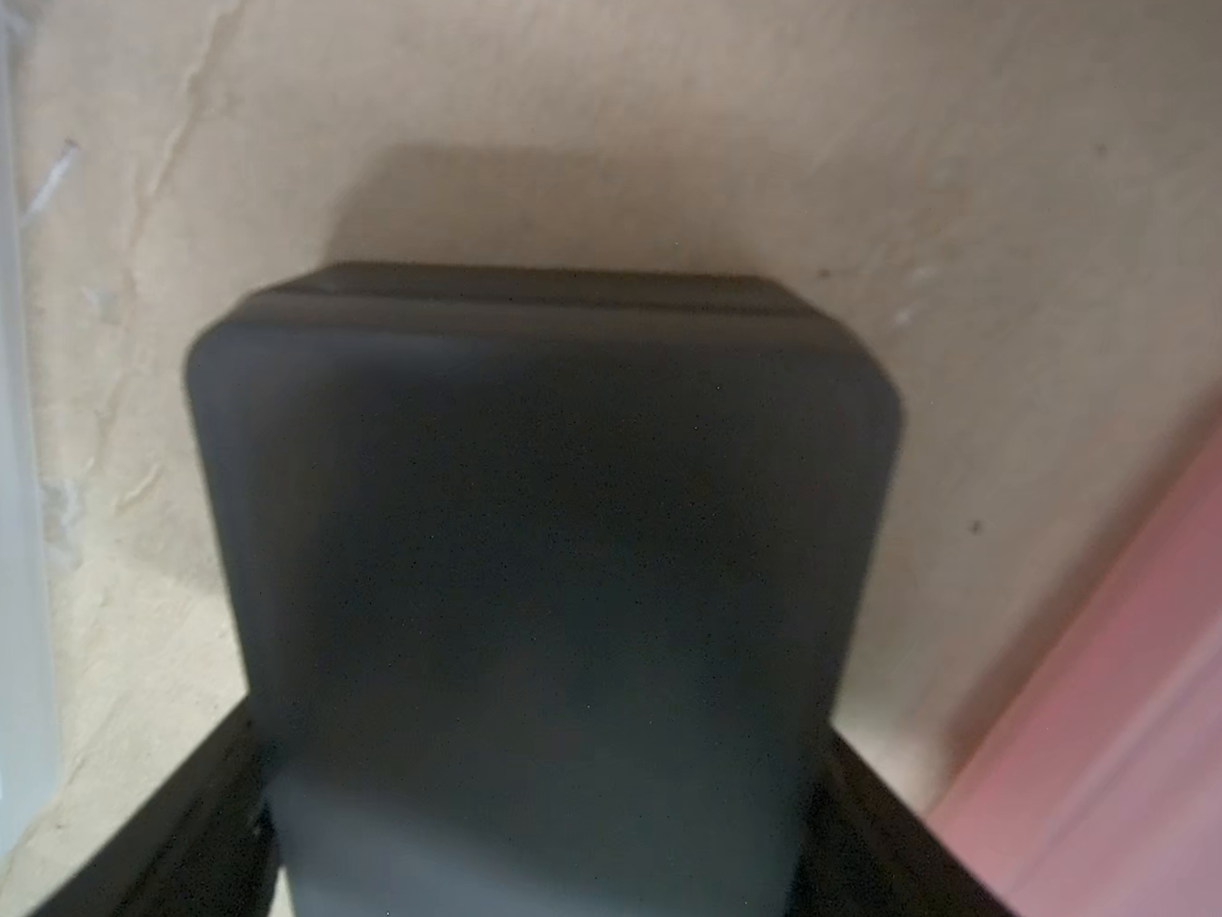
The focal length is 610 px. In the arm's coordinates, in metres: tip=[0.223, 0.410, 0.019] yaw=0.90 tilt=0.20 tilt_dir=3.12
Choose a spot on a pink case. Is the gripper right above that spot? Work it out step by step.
Pink case: pixel (1187, 779)
Where the gripper would land: (536, 677)
Offset right in the picture ≈ 0.078 m
Offset up in the picture ≈ 0.014 m (as if seen from straight overhead; perspective puts the point's pixel below the landing spot)
Picture right, in the arm's axes = (cos(yaw), sin(yaw)) = (cos(0.90), sin(0.90)) = (0.622, 0.783)
Picture up, in the arm's axes = (-sin(yaw), cos(yaw)) = (-0.783, 0.622)
Move = offset right · picture right + offset up · picture up = 0.078 · (0.622, 0.783) + 0.014 · (-0.783, 0.622) = (0.038, 0.070) m
Target = tip + move = (0.223, 0.410) + (0.038, 0.070) = (0.261, 0.480) m
Length of the move = √(0.038² + 0.070²) = 0.080 m
Lined up (within 0.02 m)? 0.080 ≥ 0.02, so no
